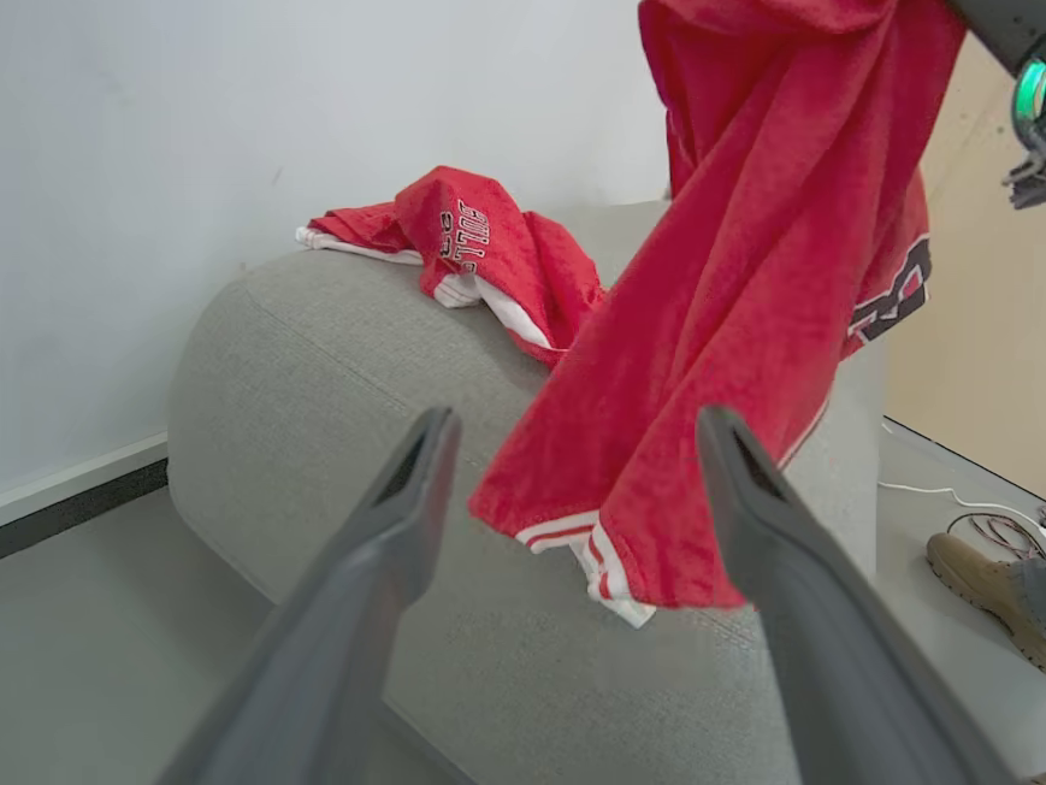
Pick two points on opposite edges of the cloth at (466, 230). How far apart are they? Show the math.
Real size ≈ 10.6 cm
Opposite edges: (434, 297), (491, 179)
Apparent size = √((491 - 434)² + (297 - 179)²) = 131 px
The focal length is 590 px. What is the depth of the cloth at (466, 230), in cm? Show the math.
Distance from the camera = focal length · real size / apparent size = 590 · 10.6 / 131 = 47.7 cm
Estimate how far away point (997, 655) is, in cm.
90.7
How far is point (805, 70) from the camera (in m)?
0.209
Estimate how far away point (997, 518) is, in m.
1.262
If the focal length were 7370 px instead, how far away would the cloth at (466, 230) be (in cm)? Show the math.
Distance from the camera = focal length · real size / apparent size = 7370 · 10.6 / 131 = 596.4 cm
